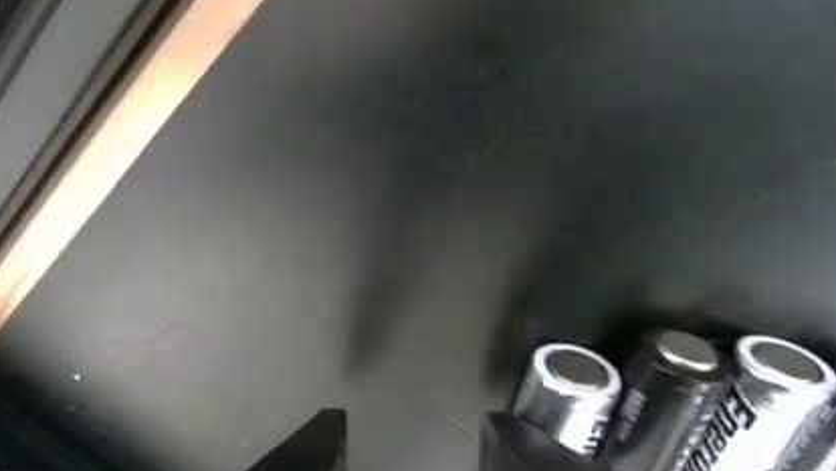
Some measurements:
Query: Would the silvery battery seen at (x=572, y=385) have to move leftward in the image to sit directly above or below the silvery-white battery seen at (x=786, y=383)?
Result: No.
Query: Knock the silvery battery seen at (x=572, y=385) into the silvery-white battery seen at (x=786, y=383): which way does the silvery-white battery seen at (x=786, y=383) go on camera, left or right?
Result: Right.
